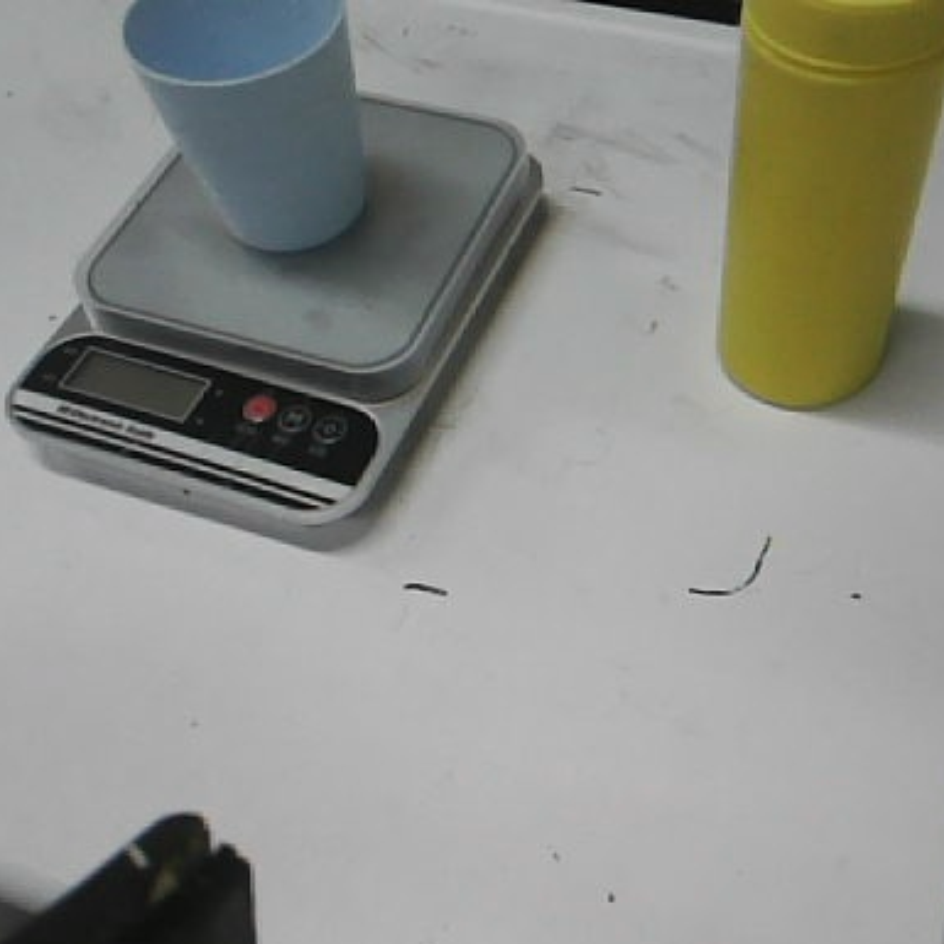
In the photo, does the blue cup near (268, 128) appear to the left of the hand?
Yes.
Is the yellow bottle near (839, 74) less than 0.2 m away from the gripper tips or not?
No.
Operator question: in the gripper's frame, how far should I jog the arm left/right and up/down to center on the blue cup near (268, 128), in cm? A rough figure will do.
left by 11, up by 6
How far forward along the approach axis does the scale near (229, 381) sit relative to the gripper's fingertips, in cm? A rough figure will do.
35
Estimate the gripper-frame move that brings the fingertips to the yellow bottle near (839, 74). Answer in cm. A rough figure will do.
right by 7, up by 8, forward by 26
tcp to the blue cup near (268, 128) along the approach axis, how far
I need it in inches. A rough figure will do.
13
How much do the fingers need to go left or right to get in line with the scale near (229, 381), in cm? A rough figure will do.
left by 13
